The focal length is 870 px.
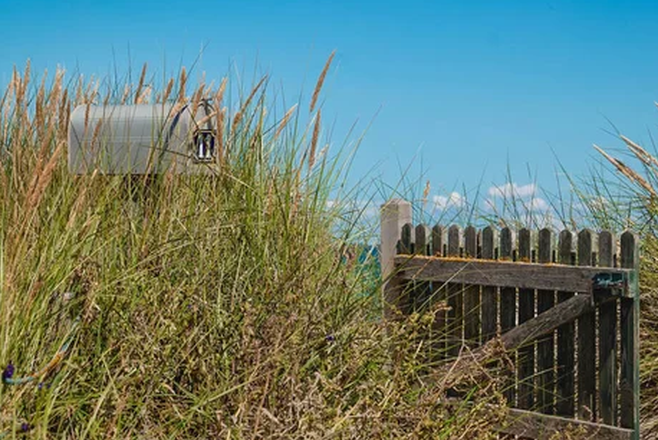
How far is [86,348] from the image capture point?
3270 millimetres

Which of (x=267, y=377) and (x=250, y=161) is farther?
(x=250, y=161)

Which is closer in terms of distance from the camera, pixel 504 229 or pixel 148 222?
pixel 148 222

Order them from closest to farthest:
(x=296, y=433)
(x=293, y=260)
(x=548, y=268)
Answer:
(x=296, y=433) < (x=293, y=260) < (x=548, y=268)

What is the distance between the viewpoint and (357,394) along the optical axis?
3.77 meters

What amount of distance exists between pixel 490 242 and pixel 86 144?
2.53 metres

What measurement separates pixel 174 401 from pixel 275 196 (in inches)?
56.0

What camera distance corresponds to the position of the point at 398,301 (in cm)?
590

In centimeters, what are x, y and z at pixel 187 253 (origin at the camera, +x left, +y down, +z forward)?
(63, 15, 392)

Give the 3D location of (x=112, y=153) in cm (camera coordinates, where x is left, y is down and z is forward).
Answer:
(114, -35, 466)

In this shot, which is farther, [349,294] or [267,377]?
[349,294]

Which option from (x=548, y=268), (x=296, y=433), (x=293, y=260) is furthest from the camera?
(x=548, y=268)

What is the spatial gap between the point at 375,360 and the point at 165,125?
1.69 m

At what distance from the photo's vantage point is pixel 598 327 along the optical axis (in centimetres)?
514

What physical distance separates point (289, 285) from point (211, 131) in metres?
1.21

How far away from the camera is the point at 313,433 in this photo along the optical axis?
2.74 metres

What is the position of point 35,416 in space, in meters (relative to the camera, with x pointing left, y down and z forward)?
(0.90, 0.60, 2.70)

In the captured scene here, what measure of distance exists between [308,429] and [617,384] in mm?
2815

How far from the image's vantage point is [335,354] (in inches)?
148

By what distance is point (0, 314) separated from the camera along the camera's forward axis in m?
2.88

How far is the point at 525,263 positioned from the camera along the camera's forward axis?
5.34 metres

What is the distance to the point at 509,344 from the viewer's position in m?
5.35

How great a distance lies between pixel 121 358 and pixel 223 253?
0.86m
